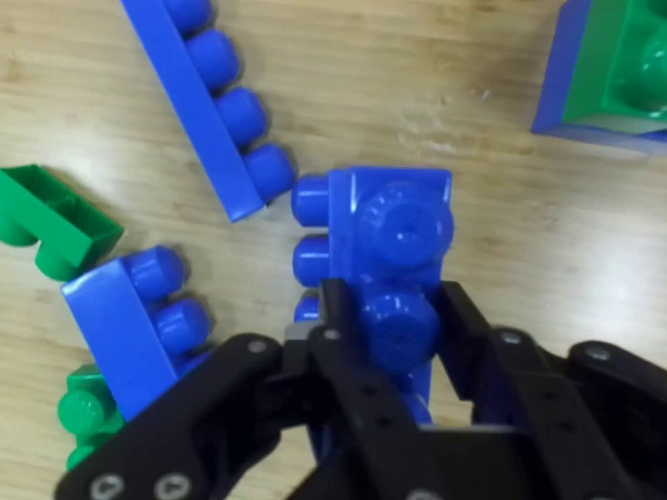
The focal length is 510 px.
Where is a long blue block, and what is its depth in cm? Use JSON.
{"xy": [142, 335], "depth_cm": 26.6}
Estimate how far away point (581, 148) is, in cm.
26.2
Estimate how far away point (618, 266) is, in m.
0.27
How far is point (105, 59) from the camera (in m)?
0.28
